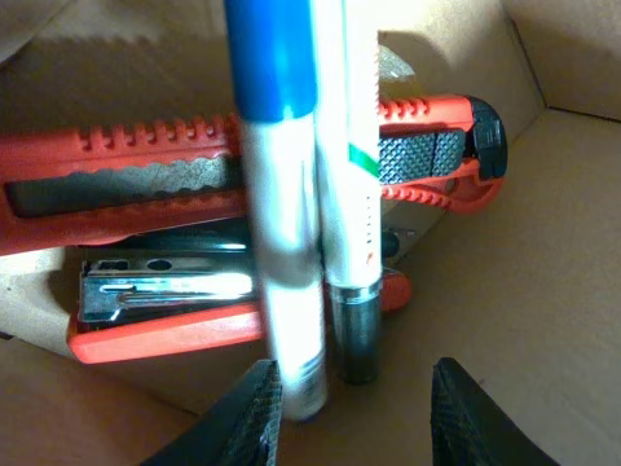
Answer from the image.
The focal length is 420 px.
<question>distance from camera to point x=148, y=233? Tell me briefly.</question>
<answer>Point x=148, y=233 lies at roughly 4.3 inches from the camera.</answer>
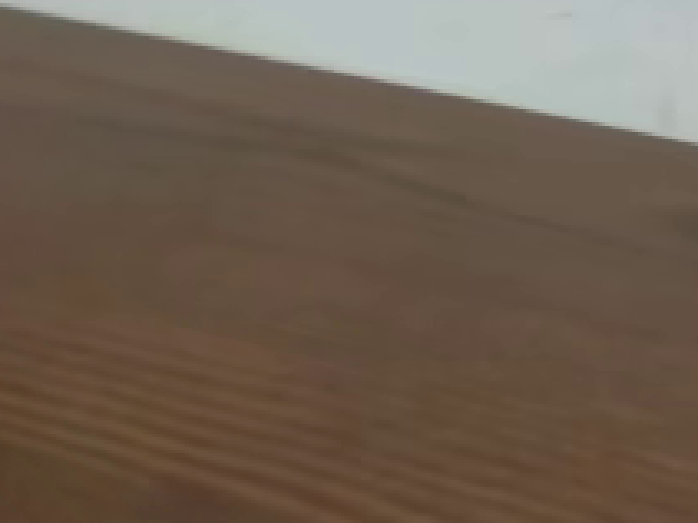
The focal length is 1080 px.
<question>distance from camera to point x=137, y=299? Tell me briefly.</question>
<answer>Point x=137, y=299 lies at roughly 18.4 inches from the camera.</answer>
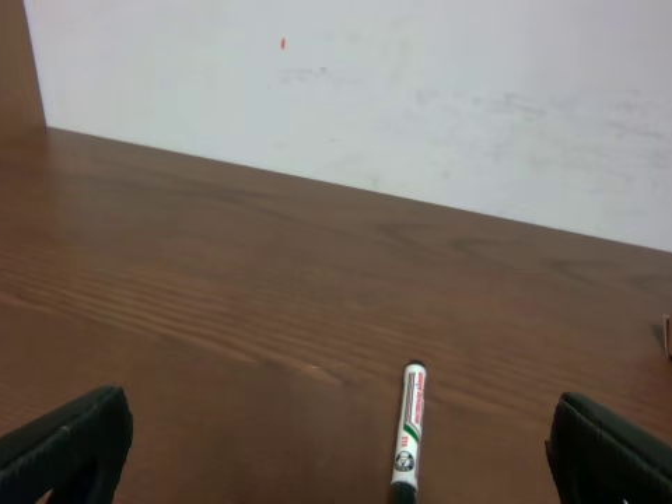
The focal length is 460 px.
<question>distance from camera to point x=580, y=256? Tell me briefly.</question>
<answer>Point x=580, y=256 lies at roughly 21.1 inches from the camera.</answer>
